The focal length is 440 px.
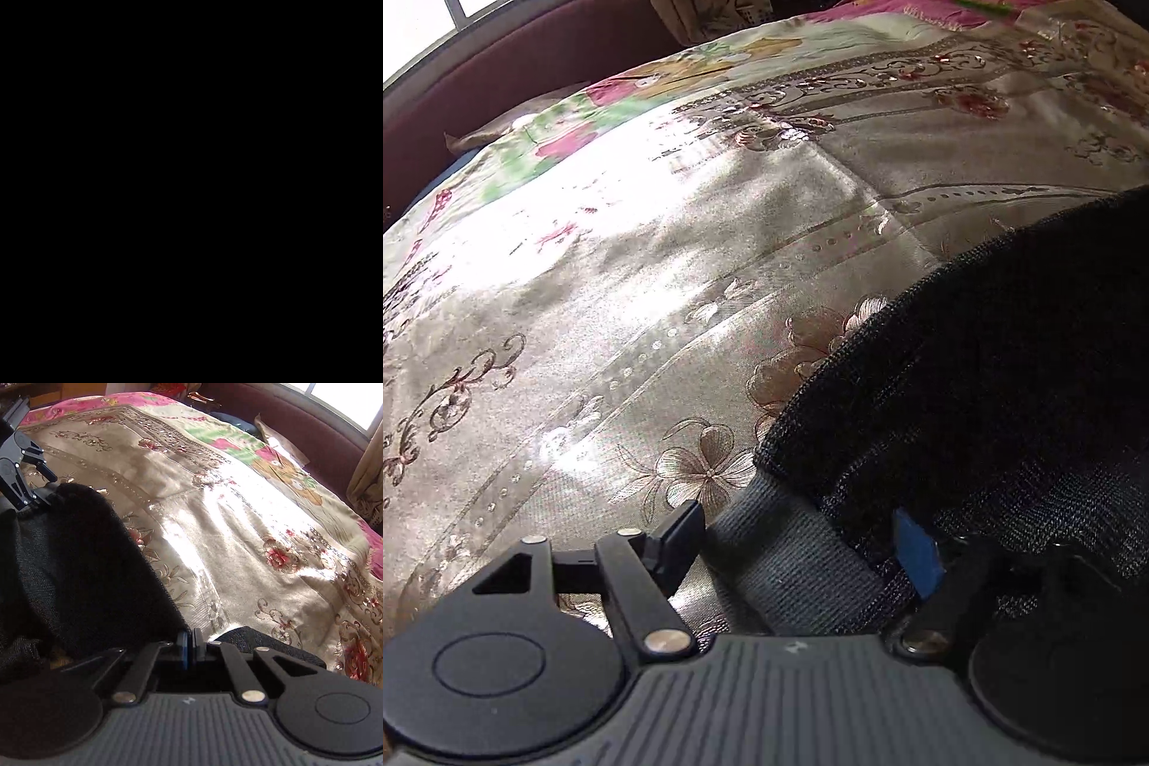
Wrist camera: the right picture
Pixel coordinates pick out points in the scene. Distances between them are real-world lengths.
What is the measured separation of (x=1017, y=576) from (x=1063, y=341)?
102 millimetres

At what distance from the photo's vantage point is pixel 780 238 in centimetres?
25.5

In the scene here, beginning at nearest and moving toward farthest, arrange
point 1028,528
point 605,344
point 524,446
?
point 1028,528, point 524,446, point 605,344

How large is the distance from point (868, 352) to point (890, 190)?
0.17m

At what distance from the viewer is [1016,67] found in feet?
1.27

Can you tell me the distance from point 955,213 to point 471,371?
330 millimetres

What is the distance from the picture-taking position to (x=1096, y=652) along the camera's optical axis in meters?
0.04

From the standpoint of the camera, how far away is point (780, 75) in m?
0.46

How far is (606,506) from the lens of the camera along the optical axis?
0.583ft

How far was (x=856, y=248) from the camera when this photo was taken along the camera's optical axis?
237 mm

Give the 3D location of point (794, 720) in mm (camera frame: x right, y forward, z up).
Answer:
(3, 41, -40)

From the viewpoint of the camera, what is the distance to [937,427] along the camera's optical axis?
0.14m

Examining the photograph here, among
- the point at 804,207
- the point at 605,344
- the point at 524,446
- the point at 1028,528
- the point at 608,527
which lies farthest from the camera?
the point at 804,207

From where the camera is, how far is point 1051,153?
0.925ft

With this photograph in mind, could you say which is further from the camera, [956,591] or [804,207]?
[804,207]

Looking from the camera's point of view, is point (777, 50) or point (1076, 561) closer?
point (1076, 561)

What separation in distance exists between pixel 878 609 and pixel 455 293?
40.1cm

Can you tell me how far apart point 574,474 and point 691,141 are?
32.8 centimetres

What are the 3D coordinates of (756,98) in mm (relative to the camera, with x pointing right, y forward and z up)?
(-15, 410, 313)

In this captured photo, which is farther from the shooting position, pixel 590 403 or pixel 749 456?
pixel 590 403

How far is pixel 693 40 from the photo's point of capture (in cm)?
135.6

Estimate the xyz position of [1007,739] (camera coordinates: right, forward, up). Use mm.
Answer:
(28, 33, -42)

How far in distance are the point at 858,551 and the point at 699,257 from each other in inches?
7.74
